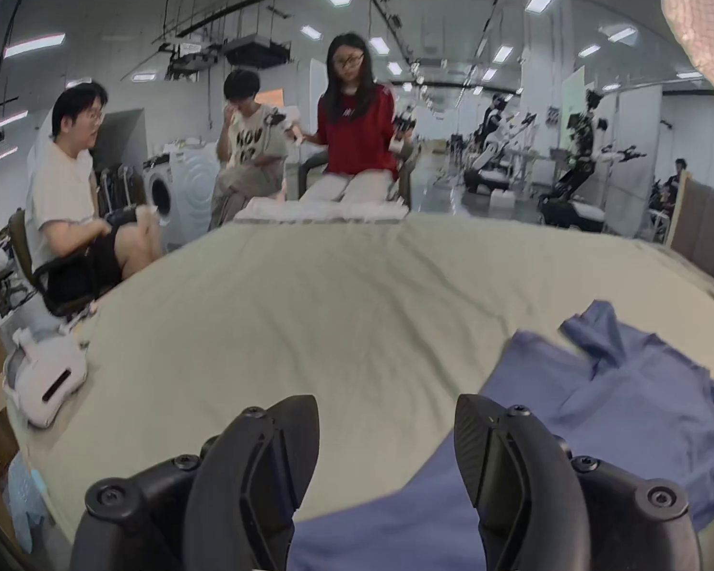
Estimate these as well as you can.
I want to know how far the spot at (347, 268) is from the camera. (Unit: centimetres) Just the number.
61.3

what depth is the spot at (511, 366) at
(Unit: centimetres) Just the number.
32.8

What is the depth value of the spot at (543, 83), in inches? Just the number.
139.1

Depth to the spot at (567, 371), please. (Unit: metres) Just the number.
0.302

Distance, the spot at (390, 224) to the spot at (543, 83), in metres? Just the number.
5.852

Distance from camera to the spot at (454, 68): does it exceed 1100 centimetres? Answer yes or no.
no

